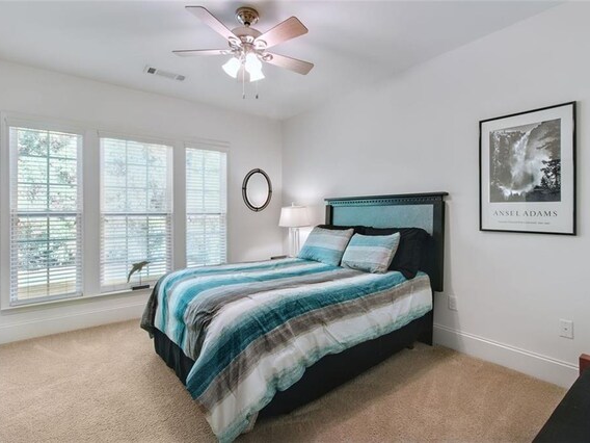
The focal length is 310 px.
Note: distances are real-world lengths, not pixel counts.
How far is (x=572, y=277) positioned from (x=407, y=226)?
1331 mm

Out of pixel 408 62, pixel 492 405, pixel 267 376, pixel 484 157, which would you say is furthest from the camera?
pixel 408 62

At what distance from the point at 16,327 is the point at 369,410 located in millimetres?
3405

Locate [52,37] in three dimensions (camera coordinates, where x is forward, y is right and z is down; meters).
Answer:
(2.72, -2.03, -1.54)

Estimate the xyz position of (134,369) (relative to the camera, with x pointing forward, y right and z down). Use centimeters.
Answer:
(254, -127, 118)

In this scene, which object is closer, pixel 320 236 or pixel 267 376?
pixel 267 376

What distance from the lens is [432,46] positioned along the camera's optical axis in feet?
8.88

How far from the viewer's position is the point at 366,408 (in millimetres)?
1955

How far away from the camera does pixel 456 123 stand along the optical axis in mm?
2755

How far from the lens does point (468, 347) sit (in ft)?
8.79

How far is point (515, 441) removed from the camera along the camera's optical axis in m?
1.65

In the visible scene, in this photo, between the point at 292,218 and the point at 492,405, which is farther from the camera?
the point at 292,218

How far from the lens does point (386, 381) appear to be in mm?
2259

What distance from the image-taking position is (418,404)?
1.99 m

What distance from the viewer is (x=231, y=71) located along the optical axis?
2.47 m

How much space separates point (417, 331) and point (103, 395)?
2455 millimetres

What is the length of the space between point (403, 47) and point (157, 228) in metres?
3.35

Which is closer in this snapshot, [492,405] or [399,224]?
[492,405]

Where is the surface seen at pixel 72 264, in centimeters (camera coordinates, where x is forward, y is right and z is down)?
(344, -237, 46)

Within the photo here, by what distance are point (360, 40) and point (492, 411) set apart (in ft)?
9.51

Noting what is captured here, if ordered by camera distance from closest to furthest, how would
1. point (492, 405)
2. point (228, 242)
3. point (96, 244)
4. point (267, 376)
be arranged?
point (267, 376) < point (492, 405) < point (96, 244) < point (228, 242)

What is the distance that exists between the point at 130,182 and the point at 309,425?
326 cm

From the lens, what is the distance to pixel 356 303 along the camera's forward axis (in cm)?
217
